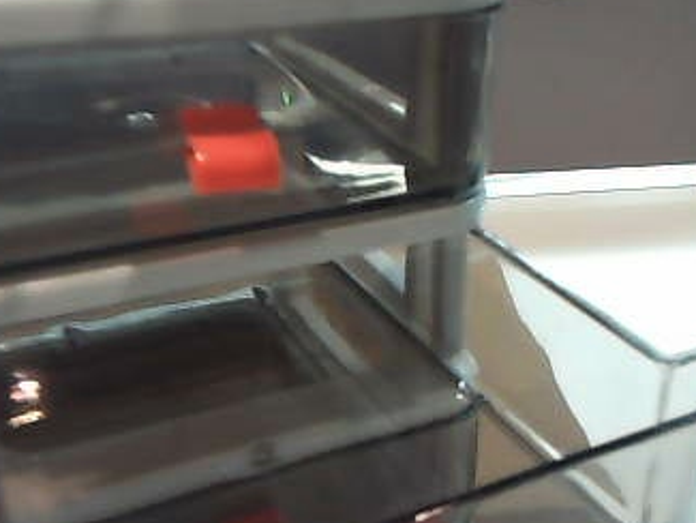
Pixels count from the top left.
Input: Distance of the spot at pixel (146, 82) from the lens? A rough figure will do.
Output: 7in
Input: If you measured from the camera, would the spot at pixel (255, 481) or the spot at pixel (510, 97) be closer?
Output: the spot at pixel (255, 481)
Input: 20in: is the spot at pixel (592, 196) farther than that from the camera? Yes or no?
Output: yes
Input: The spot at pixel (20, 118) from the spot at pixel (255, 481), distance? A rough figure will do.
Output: 4in
